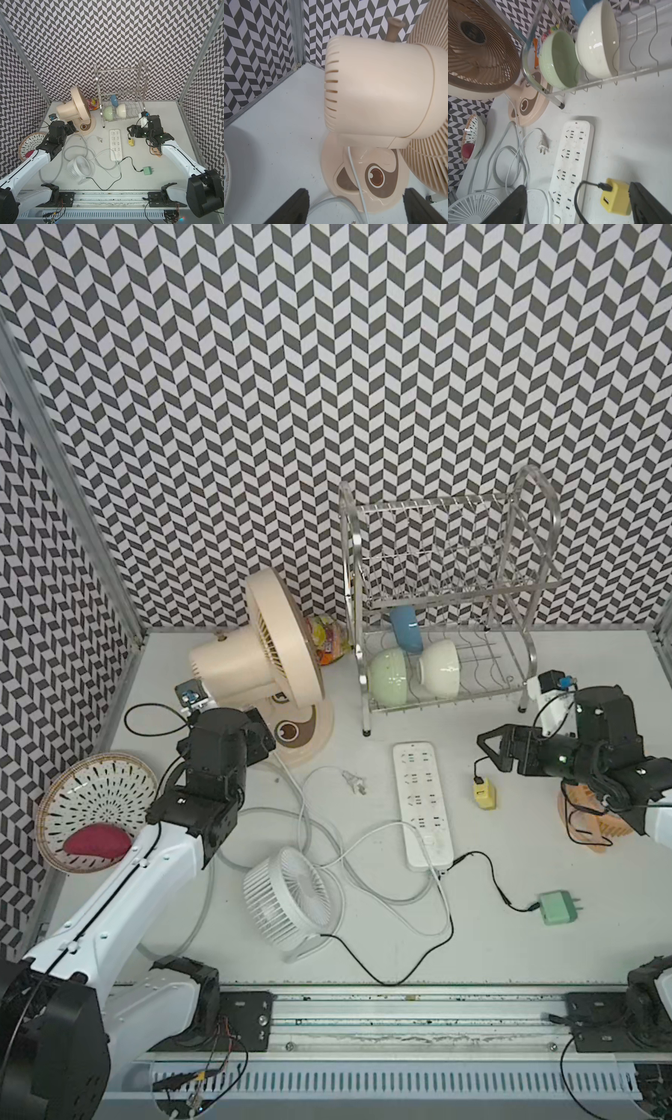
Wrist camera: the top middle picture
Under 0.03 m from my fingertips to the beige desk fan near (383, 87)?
No
